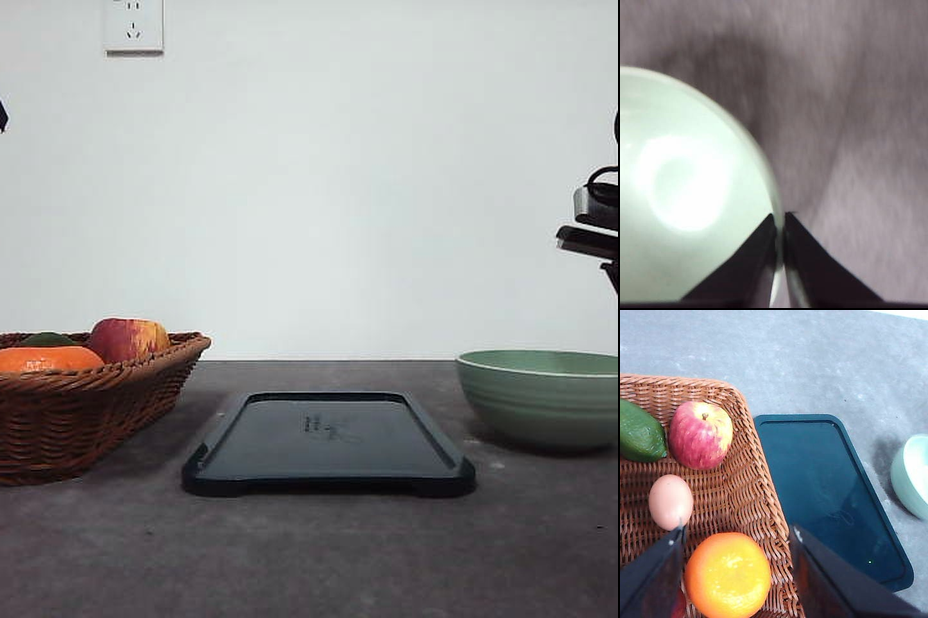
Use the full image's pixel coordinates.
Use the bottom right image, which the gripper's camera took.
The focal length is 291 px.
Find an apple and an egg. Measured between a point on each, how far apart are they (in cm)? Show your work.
Apple: pixel (700, 434), depth ≈ 29.9 cm
Egg: pixel (670, 501), depth ≈ 28.4 cm
Offset in the image plane ≈ 7.3 cm
Depth offset = 29.9 − 28.4 = 1.5 cm
Straight-line distance = √(offset in the image plane² + depth offset²) = √(7.3² + 1.5²) = 7.5 cm
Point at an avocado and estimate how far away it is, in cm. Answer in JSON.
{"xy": [629, 430], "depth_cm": 29.7}
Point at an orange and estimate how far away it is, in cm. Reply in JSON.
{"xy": [728, 574], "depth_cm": 24.6}
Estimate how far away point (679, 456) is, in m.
0.320
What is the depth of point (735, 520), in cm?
33.5
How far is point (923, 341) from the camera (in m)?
0.758
